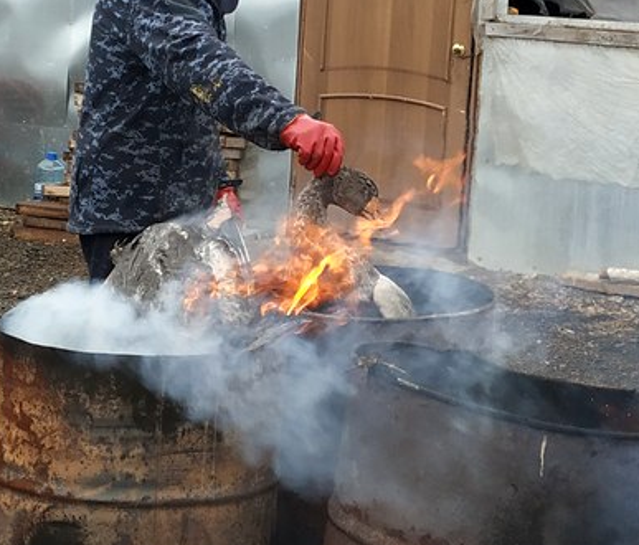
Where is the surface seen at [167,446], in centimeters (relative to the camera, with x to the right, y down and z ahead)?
(-36, 41, 309)

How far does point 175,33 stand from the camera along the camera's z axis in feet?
11.2

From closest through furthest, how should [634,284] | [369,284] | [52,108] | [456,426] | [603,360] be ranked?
[456,426]
[369,284]
[603,360]
[634,284]
[52,108]

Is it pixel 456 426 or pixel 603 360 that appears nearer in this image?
pixel 456 426

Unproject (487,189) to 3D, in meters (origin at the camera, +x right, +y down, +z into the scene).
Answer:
(1.19, -0.59, 9.16)

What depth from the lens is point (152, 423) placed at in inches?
121

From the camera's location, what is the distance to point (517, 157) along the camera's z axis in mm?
9033

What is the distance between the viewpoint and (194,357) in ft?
10.0

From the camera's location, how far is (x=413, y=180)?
30.2ft

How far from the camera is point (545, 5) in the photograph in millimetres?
8980

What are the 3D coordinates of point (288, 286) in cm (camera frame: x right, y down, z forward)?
(-9, 4, 360)

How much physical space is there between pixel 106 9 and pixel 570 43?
5622 millimetres

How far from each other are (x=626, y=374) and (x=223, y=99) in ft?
14.3

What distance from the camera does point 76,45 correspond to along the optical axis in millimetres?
10087

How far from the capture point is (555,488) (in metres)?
2.74

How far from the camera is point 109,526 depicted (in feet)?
10.2

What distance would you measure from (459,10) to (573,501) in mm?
6686

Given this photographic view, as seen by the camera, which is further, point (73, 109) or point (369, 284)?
point (73, 109)

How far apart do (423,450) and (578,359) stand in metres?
4.65

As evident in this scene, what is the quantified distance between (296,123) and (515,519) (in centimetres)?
109

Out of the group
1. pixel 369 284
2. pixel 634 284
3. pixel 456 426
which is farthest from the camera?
pixel 634 284

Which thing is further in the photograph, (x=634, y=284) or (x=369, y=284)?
(x=634, y=284)

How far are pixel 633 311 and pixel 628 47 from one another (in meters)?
1.78
